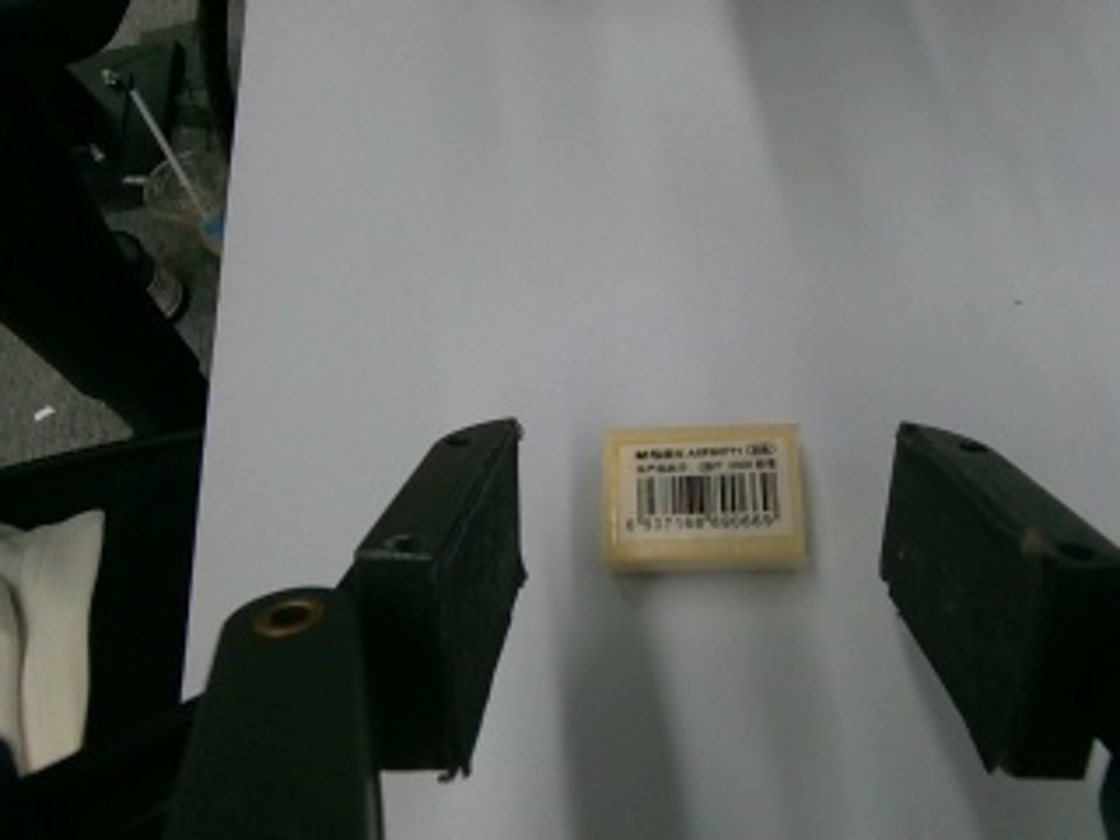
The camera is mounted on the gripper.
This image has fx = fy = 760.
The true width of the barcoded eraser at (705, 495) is 23 millimetres.
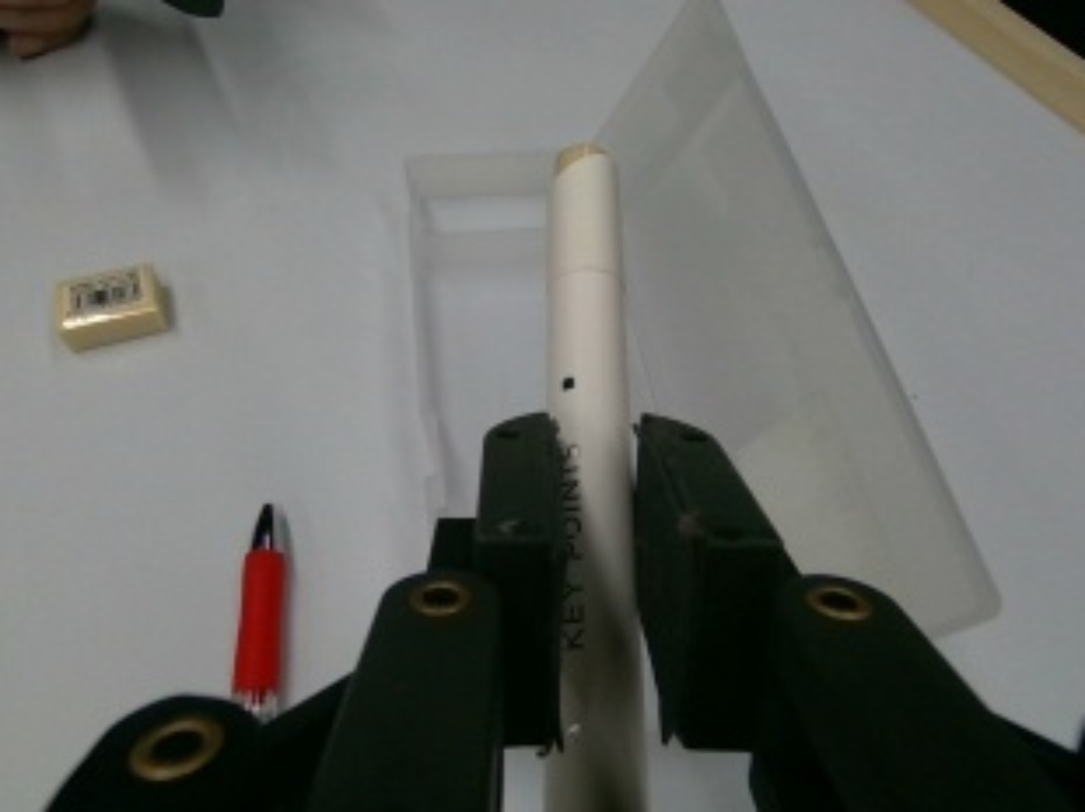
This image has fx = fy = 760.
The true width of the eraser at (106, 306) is 33 millimetres.
